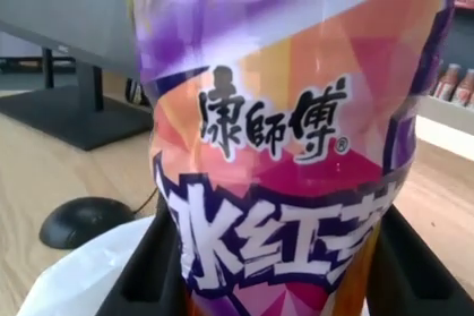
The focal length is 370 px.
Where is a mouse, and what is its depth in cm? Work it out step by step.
Pixel: (88, 215)
Opposite edges: (40, 240), (118, 201)
Apparent span = sqrt((118 - 40)^2 + (240 - 201)^2) = 87 px
Physical span: about 8.2 cm
Distance from the camera = focal length * physical span / apparent span = 370 * 8.2 / 87 = 34.9 cm
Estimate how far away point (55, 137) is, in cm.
54.3
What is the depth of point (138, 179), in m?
0.49
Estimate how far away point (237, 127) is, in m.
0.06
